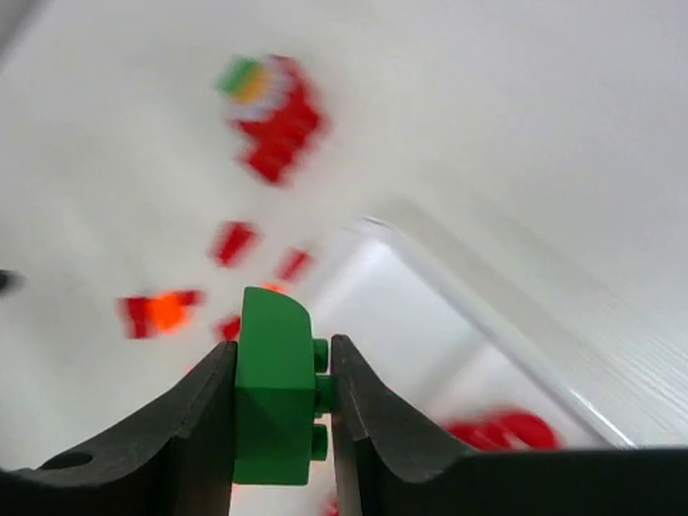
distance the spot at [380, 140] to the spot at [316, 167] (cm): 5.0
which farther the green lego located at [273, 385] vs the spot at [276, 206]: spot at [276, 206]
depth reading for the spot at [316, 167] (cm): 40.8
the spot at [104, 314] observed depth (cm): 45.3
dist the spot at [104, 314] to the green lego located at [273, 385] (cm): 37.6
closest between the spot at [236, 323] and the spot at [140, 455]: spot at [140, 455]
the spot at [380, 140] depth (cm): 39.4
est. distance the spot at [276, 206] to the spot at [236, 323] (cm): 9.0
